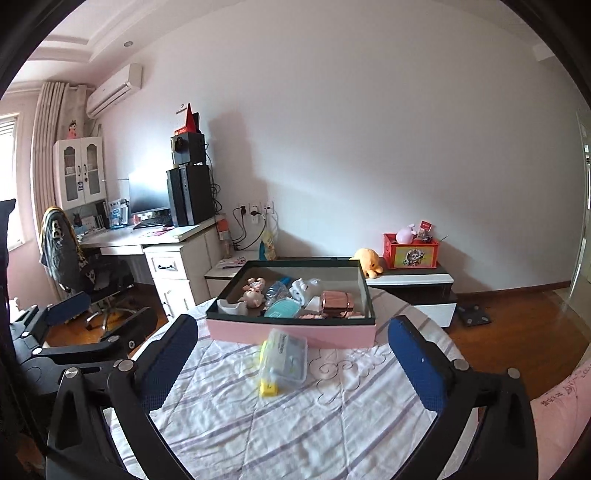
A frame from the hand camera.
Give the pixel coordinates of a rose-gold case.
(337, 300)
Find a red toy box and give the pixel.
(412, 253)
